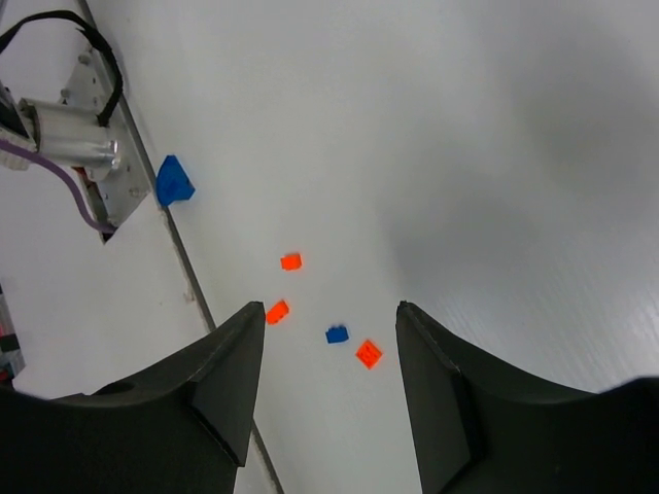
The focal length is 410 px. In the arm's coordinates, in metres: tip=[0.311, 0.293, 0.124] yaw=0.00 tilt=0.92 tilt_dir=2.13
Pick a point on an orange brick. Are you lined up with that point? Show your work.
Orange brick: at (291, 261)
Spot straight below the gripper: (454, 264)
Gap right in the picture ≈ -0.135 m
Gap up in the picture ≈ -0.008 m
Picture right, in the arm's axes = (cos(yaw), sin(yaw)) = (cos(0.00), sin(0.00)) = (1.000, 0.000)
Picture up, in the arm's axes = (-sin(yaw), cos(yaw)) = (0.000, 1.000)
Move = gap right * picture right + gap up * picture up = -0.135 * (1.000, 0.000) + (-0.008) * (0.000, 1.000) = (-0.135, -0.008) m
New position = tip + move = (0.311, 0.293) + (-0.135, -0.008) = (0.176, 0.285) m
Length of the move = sqrt((-0.135)^2 + (-0.008)^2) = 0.135 m
Lined up (within 0.02 m)? 0.135 >= 0.02, so no
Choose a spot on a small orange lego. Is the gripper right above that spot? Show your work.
Small orange lego: at (369, 354)
Spot straight below the gripper: (454, 264)
Gap right in the picture ≈ -0.063 m
Gap up in the picture ≈ -0.075 m
Picture right, in the arm's axes = (cos(yaw), sin(yaw)) = (cos(0.00), sin(0.00)) = (1.000, 0.000)
Picture up, in the arm's axes = (-sin(yaw), cos(yaw)) = (0.000, 1.000)
Move = gap right * picture right + gap up * picture up = -0.063 * (1.000, 0.000) + (-0.075) * (0.000, 1.000) = (-0.063, -0.075) m
New position = tip + move = (0.311, 0.293) + (-0.063, -0.075) = (0.248, 0.218) m
Length of the move = sqrt((-0.063)^2 + (-0.075)^2) = 0.098 m
Lined up (within 0.02 m)? 0.098 >= 0.02, so no
